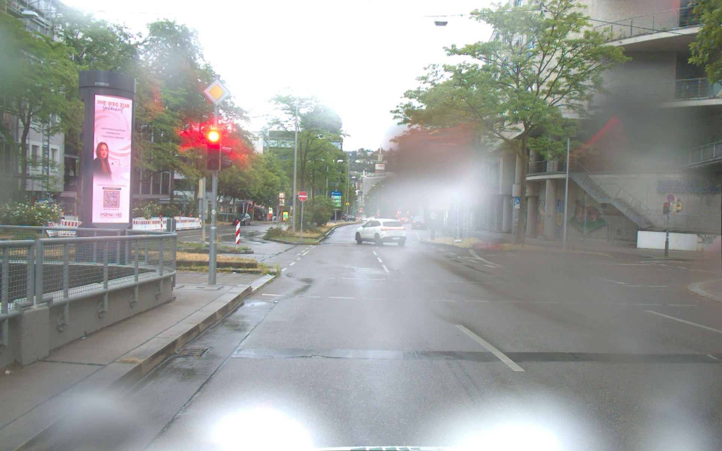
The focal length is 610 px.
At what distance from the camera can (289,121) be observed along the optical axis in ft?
155

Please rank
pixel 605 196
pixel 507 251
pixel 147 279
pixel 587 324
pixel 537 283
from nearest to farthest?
pixel 147 279 → pixel 587 324 → pixel 537 283 → pixel 507 251 → pixel 605 196

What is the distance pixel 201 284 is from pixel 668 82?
3867cm

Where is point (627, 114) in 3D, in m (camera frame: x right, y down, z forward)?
(18.01, -7.04, 41.91)

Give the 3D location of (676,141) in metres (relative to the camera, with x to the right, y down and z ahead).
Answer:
(23.57, -5.83, 46.20)

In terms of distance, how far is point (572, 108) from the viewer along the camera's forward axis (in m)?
37.5

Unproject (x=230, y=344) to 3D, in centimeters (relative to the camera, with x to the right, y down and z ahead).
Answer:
(-172, 148, 765)

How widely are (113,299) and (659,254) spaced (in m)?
30.4

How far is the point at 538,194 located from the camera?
52827 mm

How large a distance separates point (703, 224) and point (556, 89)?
12.3 meters

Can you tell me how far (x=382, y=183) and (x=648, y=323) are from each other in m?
32.7

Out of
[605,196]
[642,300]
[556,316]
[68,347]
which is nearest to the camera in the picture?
[68,347]

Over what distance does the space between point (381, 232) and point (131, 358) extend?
31.0 meters

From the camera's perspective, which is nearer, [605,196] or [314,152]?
[605,196]

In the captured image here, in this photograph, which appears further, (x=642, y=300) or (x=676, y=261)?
(x=676, y=261)

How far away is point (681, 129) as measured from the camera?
149ft

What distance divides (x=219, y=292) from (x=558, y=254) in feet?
80.5

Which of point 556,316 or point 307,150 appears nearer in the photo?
point 556,316

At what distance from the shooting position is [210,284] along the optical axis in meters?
13.7

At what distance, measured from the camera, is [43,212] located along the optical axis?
3533cm

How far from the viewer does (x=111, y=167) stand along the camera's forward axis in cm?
1654

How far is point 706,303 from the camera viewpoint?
1271 centimetres

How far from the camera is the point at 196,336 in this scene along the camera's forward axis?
7938 mm
